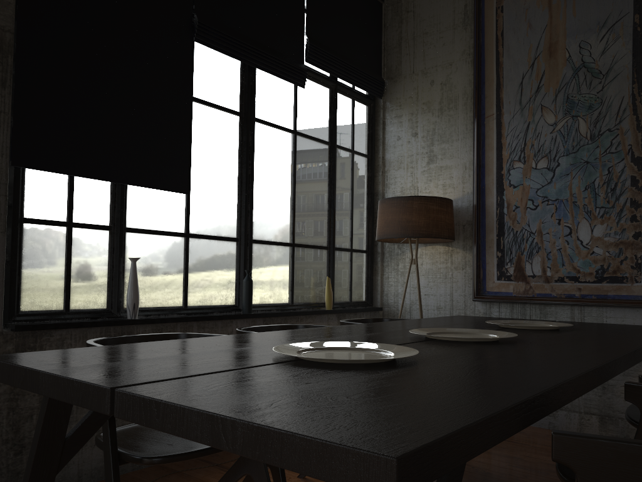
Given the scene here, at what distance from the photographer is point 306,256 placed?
5228 mm

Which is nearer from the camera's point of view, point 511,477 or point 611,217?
point 511,477

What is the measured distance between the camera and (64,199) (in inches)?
135

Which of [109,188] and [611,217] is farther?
[611,217]

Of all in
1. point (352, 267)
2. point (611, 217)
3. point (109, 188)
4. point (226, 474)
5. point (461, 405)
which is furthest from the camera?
point (352, 267)

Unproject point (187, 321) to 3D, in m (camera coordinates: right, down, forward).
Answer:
(-0.95, 0.44, 3.96)

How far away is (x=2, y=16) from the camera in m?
3.06

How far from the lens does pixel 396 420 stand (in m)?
1.09

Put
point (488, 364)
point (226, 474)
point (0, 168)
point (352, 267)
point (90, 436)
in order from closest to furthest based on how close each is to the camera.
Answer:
point (488, 364), point (90, 436), point (226, 474), point (0, 168), point (352, 267)

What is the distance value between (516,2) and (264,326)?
395cm

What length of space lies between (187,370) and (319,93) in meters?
4.25

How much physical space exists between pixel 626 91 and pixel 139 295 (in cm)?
418

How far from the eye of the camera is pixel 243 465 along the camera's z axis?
2.75 meters

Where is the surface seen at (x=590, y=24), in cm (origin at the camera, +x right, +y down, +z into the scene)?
(232, -202, 478)

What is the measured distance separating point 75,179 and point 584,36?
4.28m

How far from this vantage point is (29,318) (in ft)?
10.6

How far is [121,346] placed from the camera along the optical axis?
2.18 m

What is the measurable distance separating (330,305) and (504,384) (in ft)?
12.5

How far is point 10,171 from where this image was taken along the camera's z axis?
3.17 m

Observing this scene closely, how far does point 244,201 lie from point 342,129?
164 cm

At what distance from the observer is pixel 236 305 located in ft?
14.8

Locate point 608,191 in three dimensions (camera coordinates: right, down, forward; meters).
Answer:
(2.40, -0.57, 4.64)

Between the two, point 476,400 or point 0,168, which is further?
point 0,168
